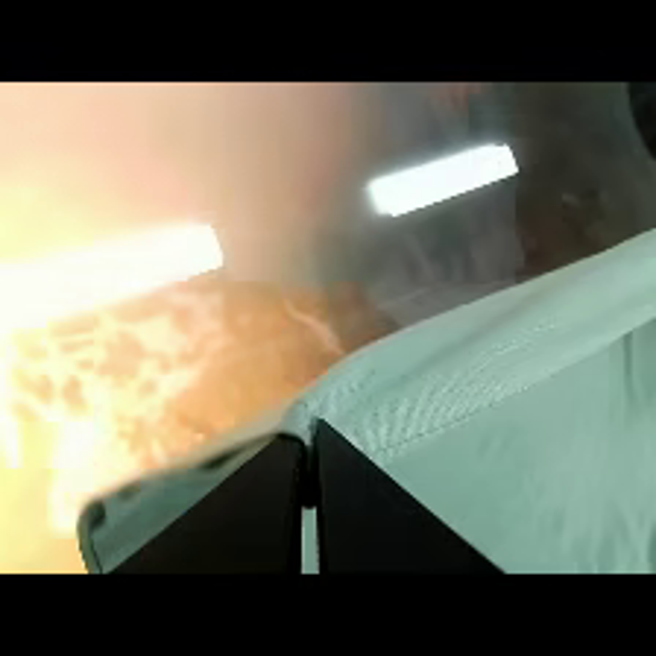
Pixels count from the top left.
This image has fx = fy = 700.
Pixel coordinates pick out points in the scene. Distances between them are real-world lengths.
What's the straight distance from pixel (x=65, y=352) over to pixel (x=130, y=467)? 6.6 centimetres
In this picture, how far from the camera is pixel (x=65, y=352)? 34.9 centimetres
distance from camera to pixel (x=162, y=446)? 36.5 centimetres
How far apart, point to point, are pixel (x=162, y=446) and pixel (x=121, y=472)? 2.5 centimetres
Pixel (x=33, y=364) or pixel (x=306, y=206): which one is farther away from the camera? pixel (x=306, y=206)
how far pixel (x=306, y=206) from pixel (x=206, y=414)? 12.8 centimetres
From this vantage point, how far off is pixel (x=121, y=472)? 35.3 centimetres
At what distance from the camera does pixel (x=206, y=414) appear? 37.7 centimetres
